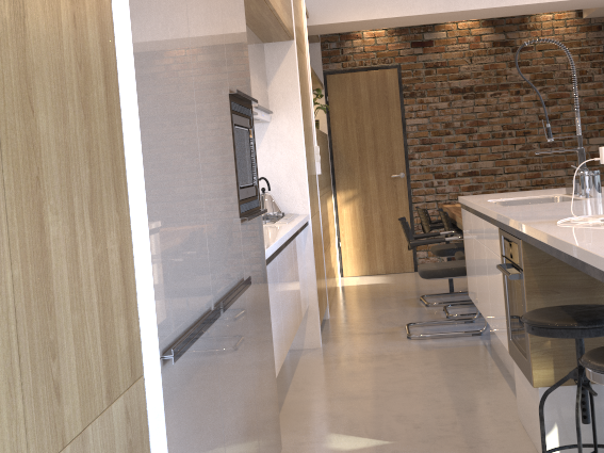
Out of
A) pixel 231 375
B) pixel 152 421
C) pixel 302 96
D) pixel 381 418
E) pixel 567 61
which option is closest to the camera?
pixel 152 421

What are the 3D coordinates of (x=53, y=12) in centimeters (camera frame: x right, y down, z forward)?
(-35, -31, 133)

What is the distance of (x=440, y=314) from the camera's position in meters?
7.02

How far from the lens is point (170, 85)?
2.10 meters

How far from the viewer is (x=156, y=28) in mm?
1991

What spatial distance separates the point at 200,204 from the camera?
235 cm

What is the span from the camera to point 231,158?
2.93m

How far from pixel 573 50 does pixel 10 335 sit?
29.9 feet

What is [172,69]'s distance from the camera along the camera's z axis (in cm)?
212

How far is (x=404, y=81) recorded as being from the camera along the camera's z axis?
9.62 meters

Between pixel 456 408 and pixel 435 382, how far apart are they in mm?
551

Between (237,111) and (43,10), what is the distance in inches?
75.6

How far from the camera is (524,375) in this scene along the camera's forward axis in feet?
12.3

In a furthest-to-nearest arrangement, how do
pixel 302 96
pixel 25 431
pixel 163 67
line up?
pixel 302 96
pixel 163 67
pixel 25 431

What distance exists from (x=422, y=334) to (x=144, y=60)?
15.5 ft

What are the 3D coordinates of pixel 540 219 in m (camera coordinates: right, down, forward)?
(0.88, -0.03, 3.50)

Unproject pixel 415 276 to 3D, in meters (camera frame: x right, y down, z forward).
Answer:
(1.13, 0.49, 9.37)

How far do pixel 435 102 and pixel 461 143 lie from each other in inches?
19.5

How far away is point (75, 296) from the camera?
1.34 m

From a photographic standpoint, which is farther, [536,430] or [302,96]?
[302,96]

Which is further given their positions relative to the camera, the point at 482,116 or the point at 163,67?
the point at 482,116

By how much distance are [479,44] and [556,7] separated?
4.83 feet

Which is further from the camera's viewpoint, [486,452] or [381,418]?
[381,418]
